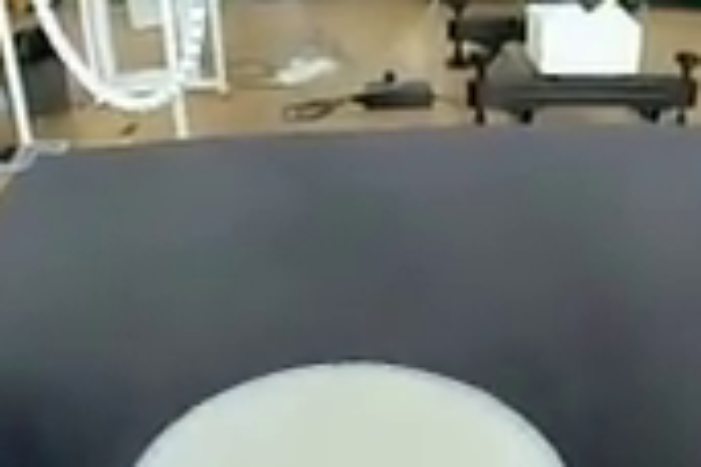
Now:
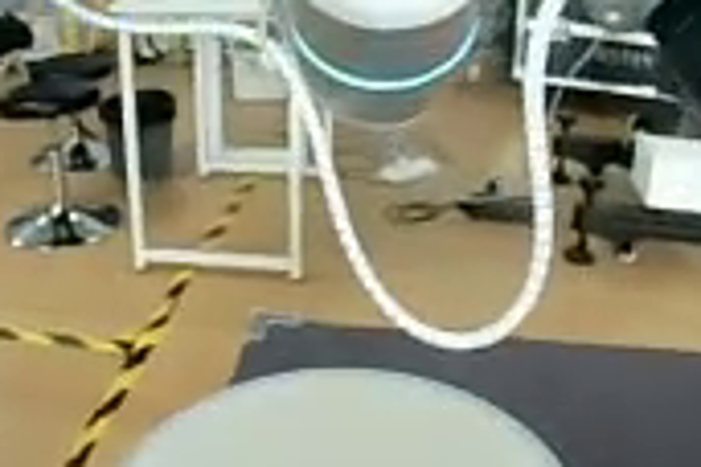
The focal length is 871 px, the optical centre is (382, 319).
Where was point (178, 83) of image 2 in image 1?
[62, 17]
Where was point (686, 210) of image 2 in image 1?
[583, 73]
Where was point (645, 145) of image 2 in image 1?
[536, 16]
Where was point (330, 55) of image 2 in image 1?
out of view
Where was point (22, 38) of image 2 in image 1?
out of view
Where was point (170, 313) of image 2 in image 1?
hidden
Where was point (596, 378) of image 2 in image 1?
[364, 155]
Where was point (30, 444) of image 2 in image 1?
out of view
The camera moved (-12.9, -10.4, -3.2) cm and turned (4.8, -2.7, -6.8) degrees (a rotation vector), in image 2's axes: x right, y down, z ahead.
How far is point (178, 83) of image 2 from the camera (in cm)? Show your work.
Match in image 1: (62, 17)
Lens distortion: too large to triangulate
Estimated depth: about 332.1 cm
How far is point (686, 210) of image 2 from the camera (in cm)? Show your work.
Match in image 1: (583, 73)
Lens distortion: too large to triangulate
Estimated depth: about 237.8 cm
